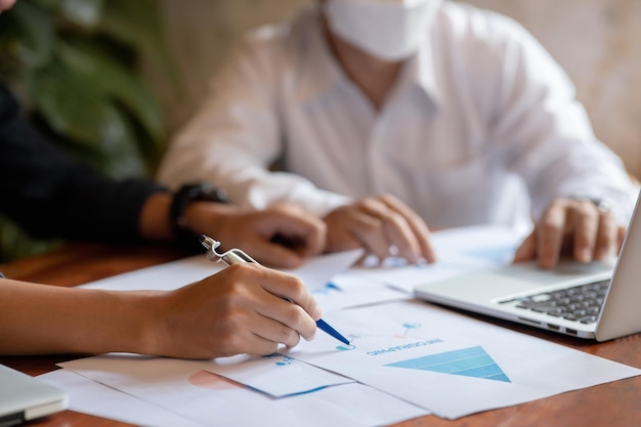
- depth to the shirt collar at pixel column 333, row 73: 1.53 m
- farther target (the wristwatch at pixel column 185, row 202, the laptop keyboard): the wristwatch
